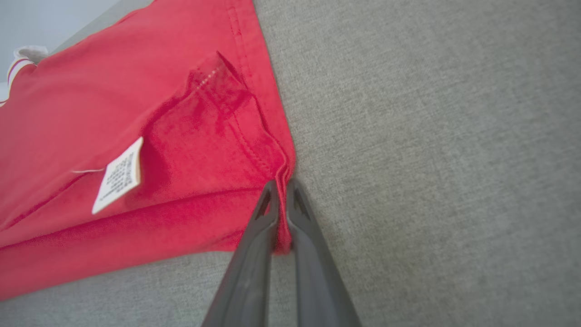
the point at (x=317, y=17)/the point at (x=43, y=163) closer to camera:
point at (x=317, y=17)
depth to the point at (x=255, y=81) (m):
0.121
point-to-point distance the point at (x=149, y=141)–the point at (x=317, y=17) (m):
0.118
